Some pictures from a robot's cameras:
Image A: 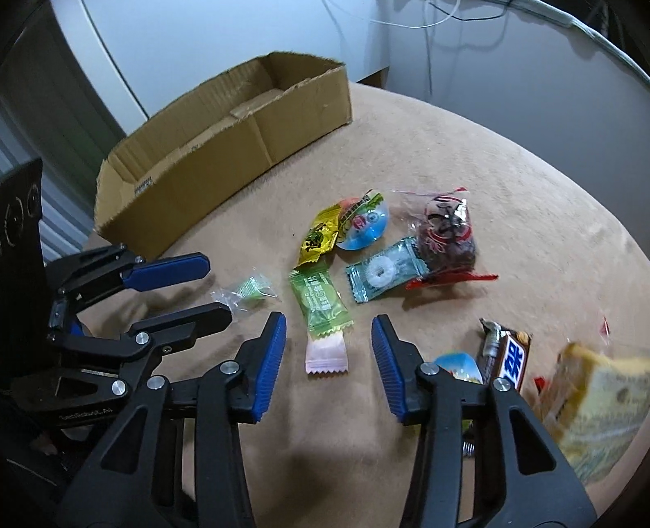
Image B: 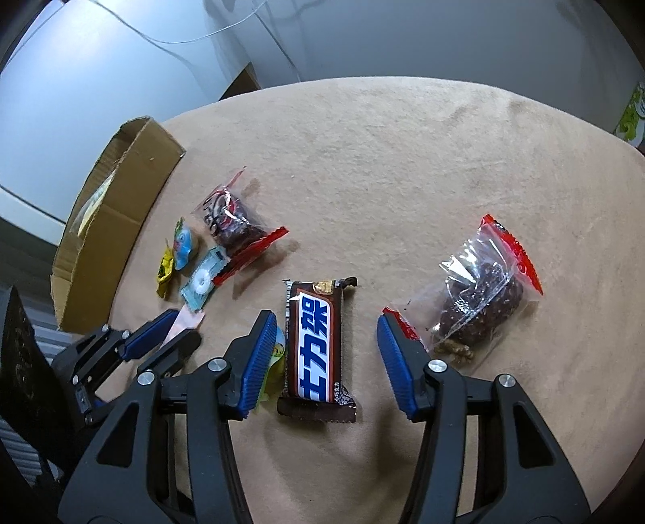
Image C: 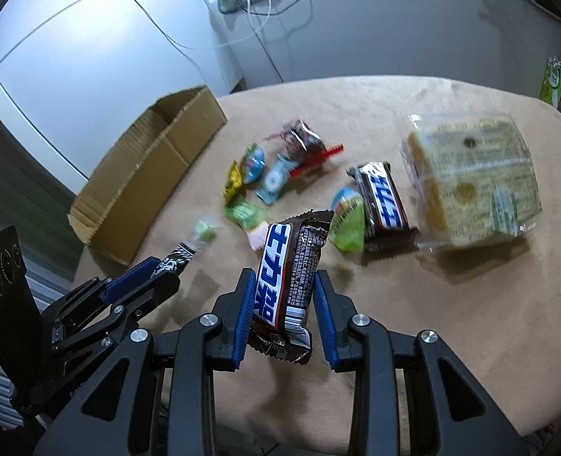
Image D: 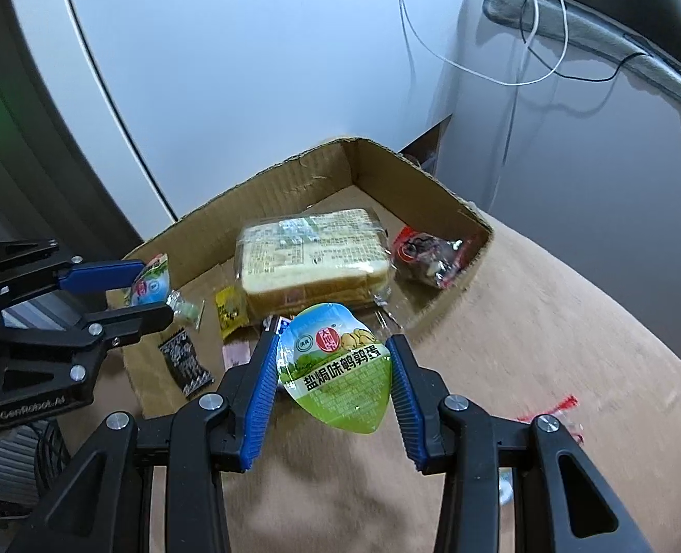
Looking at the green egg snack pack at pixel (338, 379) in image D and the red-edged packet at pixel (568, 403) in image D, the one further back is the red-edged packet.
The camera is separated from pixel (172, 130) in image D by 9.2 inches.
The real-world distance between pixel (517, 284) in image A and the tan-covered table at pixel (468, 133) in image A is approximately 6.2 inches.
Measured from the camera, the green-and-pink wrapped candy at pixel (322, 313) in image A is 5.4 inches away.
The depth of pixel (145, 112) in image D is 7.9 inches.
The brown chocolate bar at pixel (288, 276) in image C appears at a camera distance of 4.3 inches.
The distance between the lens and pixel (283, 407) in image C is 4.8 inches.
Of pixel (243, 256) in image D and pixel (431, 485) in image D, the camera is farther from pixel (243, 256) in image D.
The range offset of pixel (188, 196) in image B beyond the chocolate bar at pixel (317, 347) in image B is 3.7 inches.
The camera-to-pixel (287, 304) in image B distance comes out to 4.8 inches.
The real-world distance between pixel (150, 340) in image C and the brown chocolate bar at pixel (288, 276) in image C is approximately 2.7 inches.
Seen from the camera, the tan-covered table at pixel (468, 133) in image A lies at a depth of 7.7 inches.
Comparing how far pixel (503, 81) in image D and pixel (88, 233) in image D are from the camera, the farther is pixel (503, 81) in image D.
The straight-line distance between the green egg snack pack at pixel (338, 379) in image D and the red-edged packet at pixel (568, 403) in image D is 7.8 inches.
